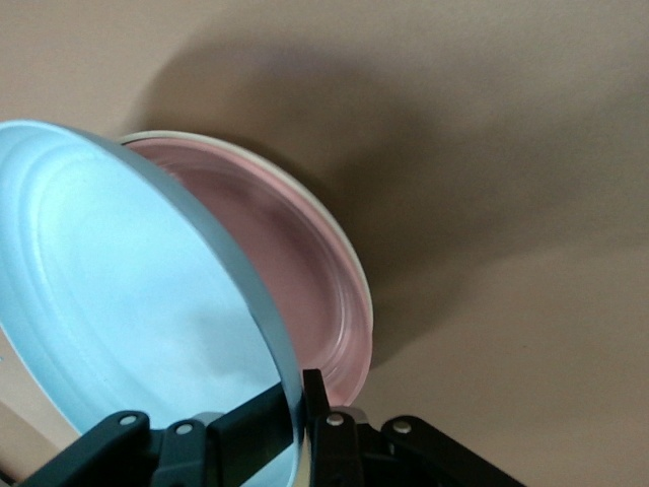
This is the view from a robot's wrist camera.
So how far is the blue plate at (122, 294) from the pale pink plate at (304, 264)? -> Just about 9.5 centimetres.
Compute the depth of the blue plate at (122, 294) in camera coordinates. -> Looks like 19.6 centimetres.
Tell me the distance between pixel (298, 122) and pixel (503, 112). -> Around 9.4 centimetres, point to point.
